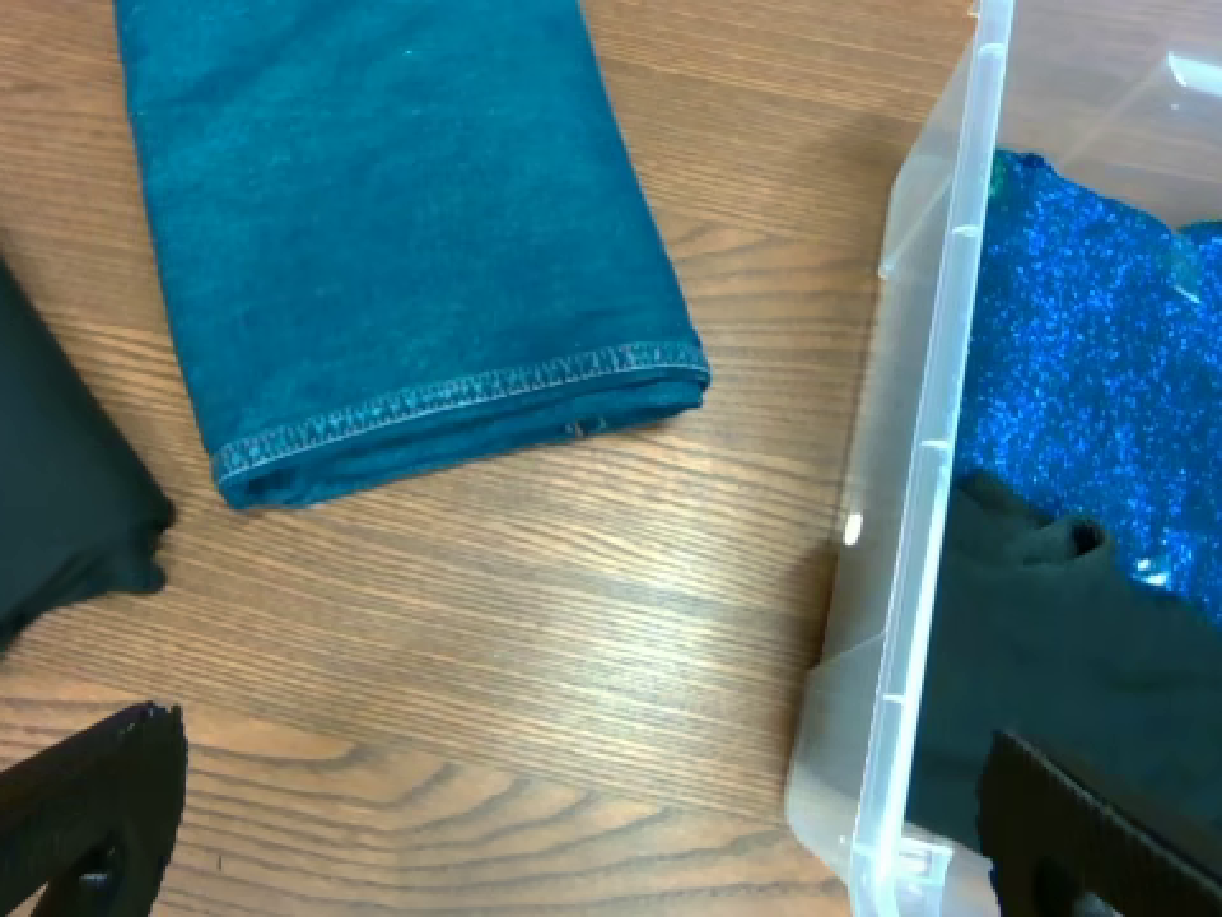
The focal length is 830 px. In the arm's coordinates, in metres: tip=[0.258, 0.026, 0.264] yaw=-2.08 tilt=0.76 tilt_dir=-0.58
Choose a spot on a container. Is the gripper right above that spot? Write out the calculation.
Container: at (1195, 105)
Going straight down, the gripper lands at: (528, 724)
Offset right in the image ≈ 0.284 m
Offset up in the image ≈ 0.262 m
Image right, in the arm's axes = (cos(yaw), sin(yaw)) = (cos(-2.08), sin(-2.08)) = (-0.487, -0.873)
Image up, in the arm's axes = (-sin(yaw), cos(yaw)) = (0.873, -0.487)
Move = offset right · image right + offset up · image up = 0.284 · (-0.487, -0.873) + 0.262 · (0.873, -0.487) = (0.090, -0.376) m
Target = tip + move = (0.258, 0.026) + (0.090, -0.376) = (0.348, -0.350) m
Distance to move = √(0.090² + (-0.376)²) = 0.387 m
Lined up (within 0.02 m)? 0.387 ≥ 0.02, so no
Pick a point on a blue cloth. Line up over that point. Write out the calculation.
Blue cloth: at (426, 296)
Going straight down, the gripper lands at: (528, 724)
Offset right in the image ≈ -0.048 m
Offset up in the image ≈ 0.170 m
Image right, in the arm's axes = (cos(yaw), sin(yaw)) = (cos(-2.08), sin(-2.08)) = (-0.487, -0.873)
Image up, in the arm's axes = (-sin(yaw), cos(yaw)) = (0.873, -0.487)
Move = offset right · image right + offset up · image up = -0.048 · (-0.487, -0.873) + 0.170 · (0.873, -0.487) = (0.172, -0.041) m
Target = tip + move = (0.258, 0.026) + (0.172, -0.041) = (0.430, -0.015) m
Distance to move = √(0.172² + (-0.041)²) = 0.177 m
Lined up to begin with (within 0.02 m)? 0.177 ≥ 0.02, so no
